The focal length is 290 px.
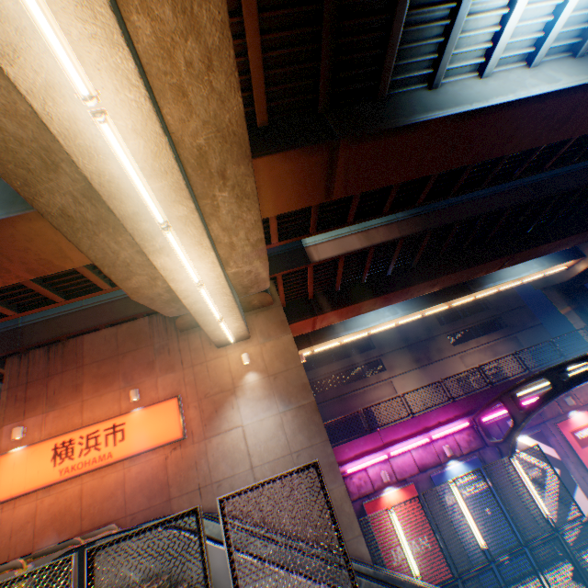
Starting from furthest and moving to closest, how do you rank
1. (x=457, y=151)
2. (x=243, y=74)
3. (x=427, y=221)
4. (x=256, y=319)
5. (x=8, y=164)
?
(x=427, y=221)
(x=256, y=319)
(x=457, y=151)
(x=243, y=74)
(x=8, y=164)

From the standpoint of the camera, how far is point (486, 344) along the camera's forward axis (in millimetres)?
38562

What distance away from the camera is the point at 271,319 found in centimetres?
1362

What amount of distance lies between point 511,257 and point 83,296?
968 inches

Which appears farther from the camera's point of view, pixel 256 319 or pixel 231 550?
pixel 256 319

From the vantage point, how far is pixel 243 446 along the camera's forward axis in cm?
1115

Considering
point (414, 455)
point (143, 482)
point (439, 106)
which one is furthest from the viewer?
point (414, 455)

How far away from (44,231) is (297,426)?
10.1 metres

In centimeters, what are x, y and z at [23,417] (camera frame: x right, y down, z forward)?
(-1084, 495, 1177)

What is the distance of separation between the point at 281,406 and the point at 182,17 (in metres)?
11.4

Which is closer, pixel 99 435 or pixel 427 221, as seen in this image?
pixel 99 435

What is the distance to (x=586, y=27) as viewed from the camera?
8.88 m

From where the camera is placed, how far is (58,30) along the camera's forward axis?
3.42 m

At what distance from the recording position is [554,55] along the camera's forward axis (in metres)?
9.47

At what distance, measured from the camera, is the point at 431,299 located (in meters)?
23.9

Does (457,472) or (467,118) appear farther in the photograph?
(457,472)

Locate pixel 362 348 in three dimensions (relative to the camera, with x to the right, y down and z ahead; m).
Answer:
(9.23, 7.37, 39.66)

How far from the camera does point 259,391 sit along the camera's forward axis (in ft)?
39.7

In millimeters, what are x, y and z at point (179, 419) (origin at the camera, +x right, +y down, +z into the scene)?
(-4459, 4889, 11461)

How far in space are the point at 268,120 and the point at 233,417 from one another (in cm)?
1043

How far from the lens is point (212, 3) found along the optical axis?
4.12 m

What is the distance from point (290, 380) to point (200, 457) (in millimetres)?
4377

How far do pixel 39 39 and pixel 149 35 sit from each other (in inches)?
54.2
